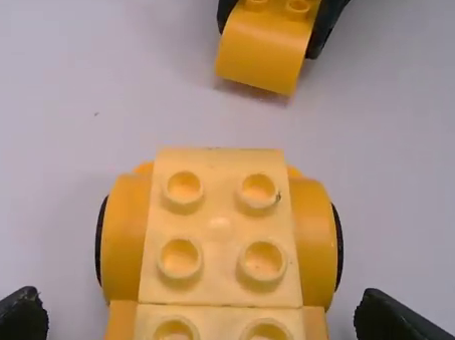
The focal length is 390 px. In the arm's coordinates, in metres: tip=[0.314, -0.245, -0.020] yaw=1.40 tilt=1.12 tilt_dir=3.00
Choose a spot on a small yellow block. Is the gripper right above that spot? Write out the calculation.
Small yellow block: at (269, 24)
Going straight down, the gripper lands at: (198, 310)
Offset right in the picture ≈ 0.028 m
Offset up in the picture ≈ 0.103 m
Picture right, in the arm's axes = (cos(yaw), sin(yaw)) = (cos(1.40), sin(1.40)) = (0.170, 0.985)
Picture up, in the arm's axes = (-sin(yaw), cos(yaw)) = (-0.985, 0.170)
Move = offset right * picture right + offset up * picture up = 0.028 * (0.170, 0.985) + 0.103 * (-0.985, 0.170) = (-0.097, 0.045) m
Target = tip + move = (0.314, -0.245) + (-0.097, 0.045) = (0.217, -0.200) m
Length of the move = sqrt((-0.097)^2 + 0.045^2) = 0.107 m
Lined up (within 0.02 m)? 0.107 >= 0.02, so no
